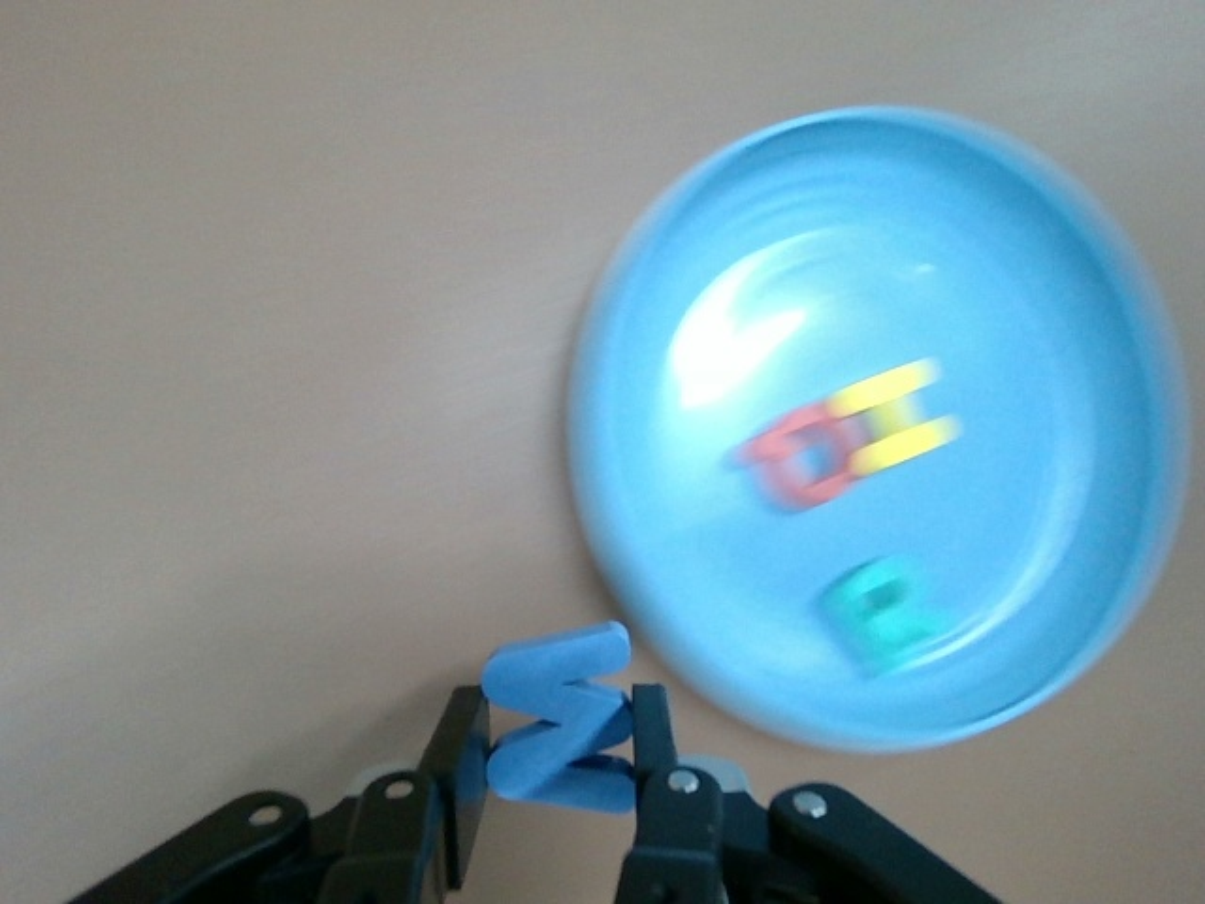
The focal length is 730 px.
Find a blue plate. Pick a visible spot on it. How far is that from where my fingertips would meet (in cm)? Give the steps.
Where the fingertips would meet: at (558, 720), depth: about 16.4 cm
Blue plate: at (1057, 283), depth: about 25.0 cm
Ahead = object depth - fingertip depth = 25.0 - 16.4 = 8.6 cm
Right of the fingertips: about 16.7 cm
Down from the fingertips: about -11.9 cm
Straight-line distance = sqrt(ahead^2 + right^2 + down^2) = sqrt(8.6^2 + 16.7^2 + (-11.9)^2) = 22.2 cm
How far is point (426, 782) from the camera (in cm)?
11.8
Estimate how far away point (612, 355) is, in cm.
21.5
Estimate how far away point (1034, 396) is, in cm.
25.3
